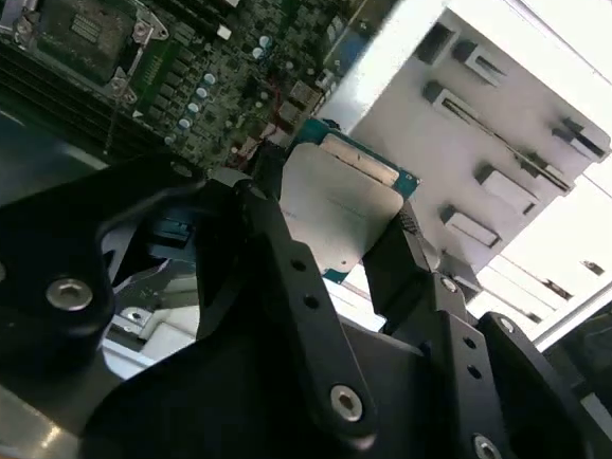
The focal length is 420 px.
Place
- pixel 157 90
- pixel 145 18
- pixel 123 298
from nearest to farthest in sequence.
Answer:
1. pixel 123 298
2. pixel 145 18
3. pixel 157 90

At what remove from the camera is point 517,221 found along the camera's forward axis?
38.4 centimetres

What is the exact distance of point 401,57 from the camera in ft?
0.53

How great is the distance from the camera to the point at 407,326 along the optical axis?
116mm

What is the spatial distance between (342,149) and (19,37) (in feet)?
0.97

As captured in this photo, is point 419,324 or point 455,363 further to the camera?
point 419,324

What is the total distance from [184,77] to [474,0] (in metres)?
0.22

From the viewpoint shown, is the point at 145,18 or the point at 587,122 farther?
the point at 587,122

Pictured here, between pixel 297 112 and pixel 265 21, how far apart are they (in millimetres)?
67

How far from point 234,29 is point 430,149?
0.599ft

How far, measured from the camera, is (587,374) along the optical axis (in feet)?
4.54

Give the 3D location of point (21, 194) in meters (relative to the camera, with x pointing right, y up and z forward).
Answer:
(-0.190, 0.024, 0.276)

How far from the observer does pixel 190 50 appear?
303 mm

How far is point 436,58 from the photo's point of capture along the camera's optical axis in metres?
0.28

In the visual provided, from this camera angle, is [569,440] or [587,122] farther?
[587,122]

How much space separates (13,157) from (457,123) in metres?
0.34

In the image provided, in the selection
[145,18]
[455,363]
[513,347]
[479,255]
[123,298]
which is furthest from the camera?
[479,255]

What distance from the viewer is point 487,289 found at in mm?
436

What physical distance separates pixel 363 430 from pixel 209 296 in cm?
5.5

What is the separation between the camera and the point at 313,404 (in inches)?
2.38

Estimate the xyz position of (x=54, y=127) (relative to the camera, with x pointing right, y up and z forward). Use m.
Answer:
(-0.203, 0.083, 0.333)

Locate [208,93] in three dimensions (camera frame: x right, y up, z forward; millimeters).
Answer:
(-75, 105, 318)

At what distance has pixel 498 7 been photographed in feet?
0.98
